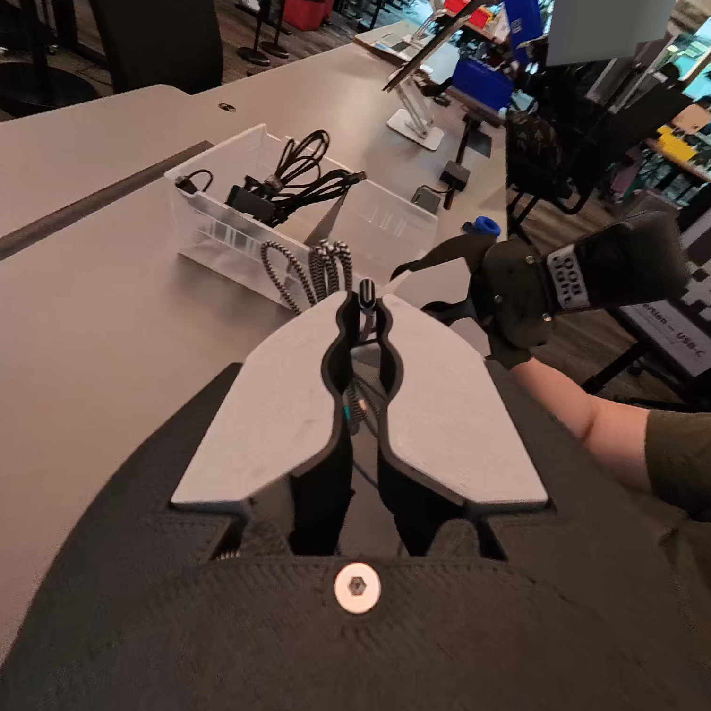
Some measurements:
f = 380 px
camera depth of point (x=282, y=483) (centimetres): 7.0
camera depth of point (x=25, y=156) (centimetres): 45.0
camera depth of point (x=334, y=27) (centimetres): 422.4
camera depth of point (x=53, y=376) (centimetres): 32.3
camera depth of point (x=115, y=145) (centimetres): 52.2
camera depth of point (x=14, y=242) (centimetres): 38.2
